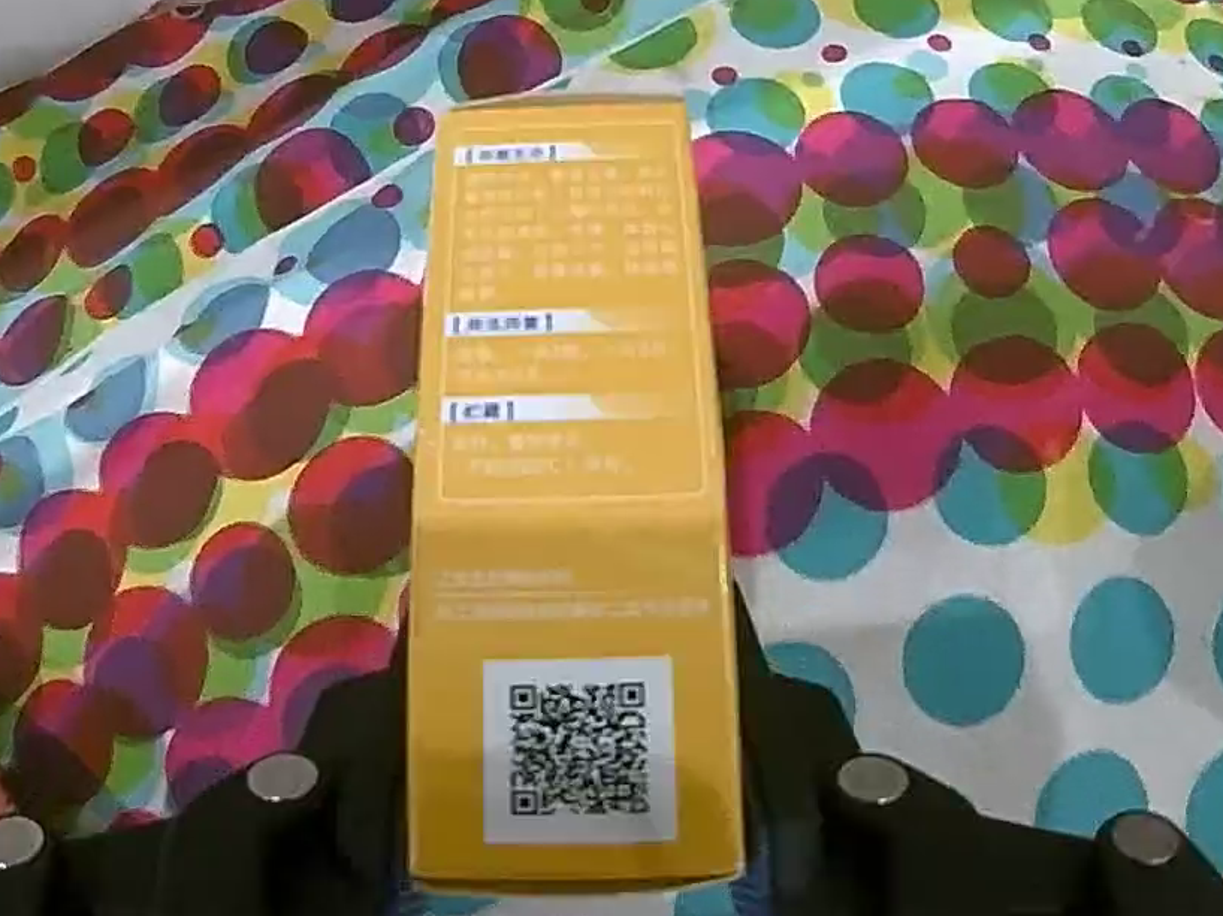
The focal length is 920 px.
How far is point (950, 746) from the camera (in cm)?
14.6
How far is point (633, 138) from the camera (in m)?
0.10
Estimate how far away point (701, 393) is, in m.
0.09
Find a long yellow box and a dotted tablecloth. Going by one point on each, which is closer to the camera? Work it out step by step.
Long yellow box: pixel (570, 460), depth ≈ 8.5 cm
Dotted tablecloth: pixel (1113, 671), depth ≈ 14.6 cm
Comparison: 8.5 < 14.6
Closer: long yellow box
